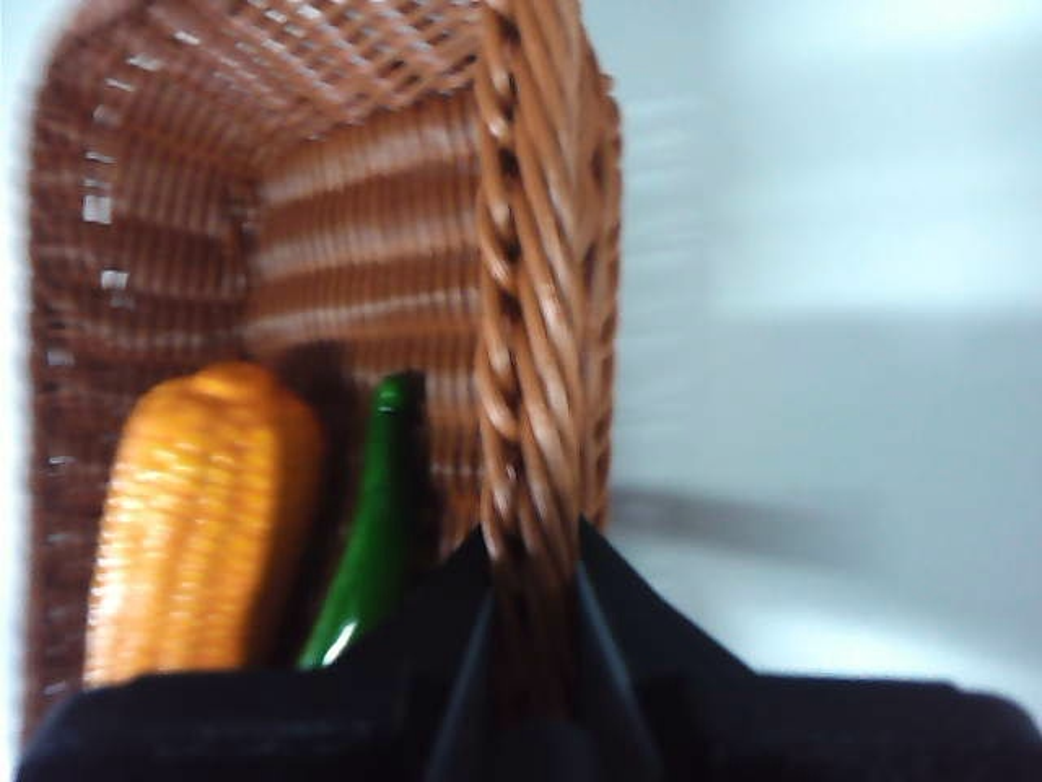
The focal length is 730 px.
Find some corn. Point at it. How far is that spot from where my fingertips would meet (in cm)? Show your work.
Where the fingertips would meet: at (533, 530), depth: about 13.4 cm
Corn: at (197, 522), depth: about 19.8 cm
Ahead = object depth - fingertip depth = 19.8 - 13.4 = 6.4 cm
Right of the fingertips: about -9.0 cm
Down from the fingertips: about 1.0 cm
Distance = sqrt(ahead^2 + right^2 + down^2) = sqrt(6.4^2 + (-9.0)^2 + 1.0^2) = 11.1 cm
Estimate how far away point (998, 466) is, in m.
0.163
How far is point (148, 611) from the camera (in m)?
0.197
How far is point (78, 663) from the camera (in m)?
0.220
